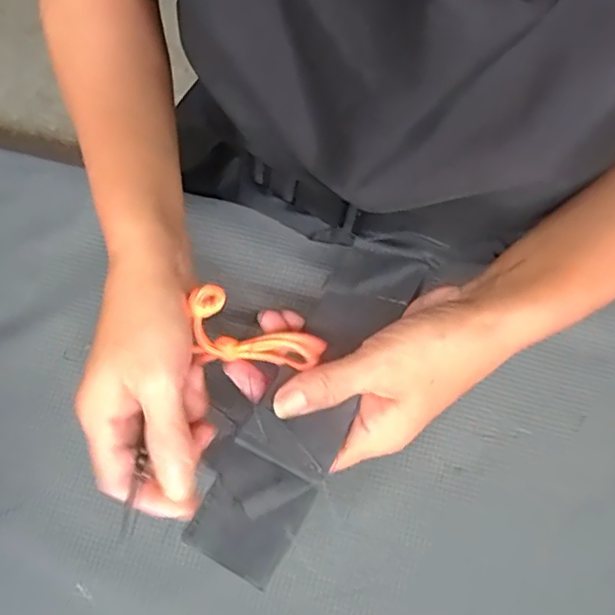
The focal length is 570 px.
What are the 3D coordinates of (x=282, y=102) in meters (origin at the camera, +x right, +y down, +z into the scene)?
(-0.012, -0.086, 0.246)

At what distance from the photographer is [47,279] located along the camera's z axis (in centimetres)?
36.7

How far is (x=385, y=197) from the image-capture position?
264 mm

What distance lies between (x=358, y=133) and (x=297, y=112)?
3.3 centimetres

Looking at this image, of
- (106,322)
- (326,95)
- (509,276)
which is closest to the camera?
(326,95)

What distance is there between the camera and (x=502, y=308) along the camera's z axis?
26.4 centimetres

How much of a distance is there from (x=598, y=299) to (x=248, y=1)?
199 millimetres

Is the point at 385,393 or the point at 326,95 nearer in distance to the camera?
the point at 326,95

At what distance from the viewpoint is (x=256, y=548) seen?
0.796 ft

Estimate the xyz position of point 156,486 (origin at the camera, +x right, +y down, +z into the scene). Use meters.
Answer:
(-0.071, 0.084, 0.255)

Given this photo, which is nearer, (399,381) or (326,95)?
(326,95)

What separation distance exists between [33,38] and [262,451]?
1.396m

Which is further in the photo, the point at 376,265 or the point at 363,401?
the point at 376,265

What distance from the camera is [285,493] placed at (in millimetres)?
250

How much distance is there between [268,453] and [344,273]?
0.110 meters

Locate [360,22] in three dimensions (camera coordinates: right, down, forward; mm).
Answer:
(15, -88, 186)

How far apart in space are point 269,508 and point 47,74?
53.43 inches

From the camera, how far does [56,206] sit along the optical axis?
1.247 feet

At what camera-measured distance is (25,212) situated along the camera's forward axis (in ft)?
1.244

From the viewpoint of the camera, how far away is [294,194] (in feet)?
1.220

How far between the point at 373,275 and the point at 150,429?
5.44 inches

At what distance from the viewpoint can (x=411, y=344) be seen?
25.5 centimetres

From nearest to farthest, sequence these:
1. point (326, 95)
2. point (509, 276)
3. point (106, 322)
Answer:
1. point (326, 95)
2. point (106, 322)
3. point (509, 276)
